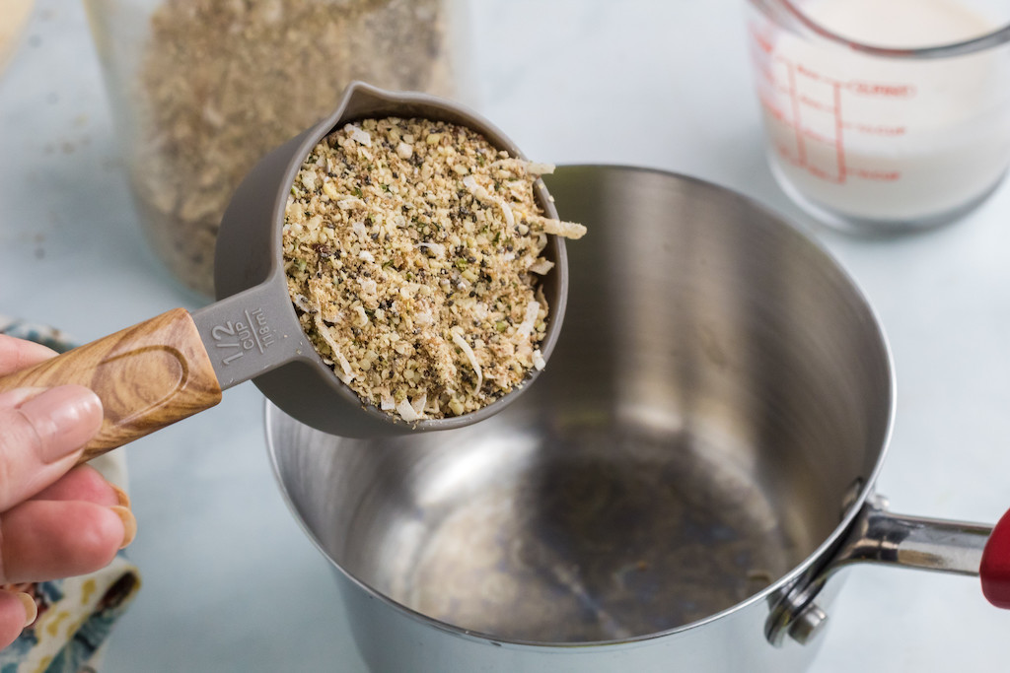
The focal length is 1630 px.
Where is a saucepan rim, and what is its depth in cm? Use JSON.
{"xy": [763, 592], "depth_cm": 41.0}
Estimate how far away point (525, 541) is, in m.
0.546
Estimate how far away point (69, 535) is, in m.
0.384
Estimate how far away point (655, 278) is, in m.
0.558
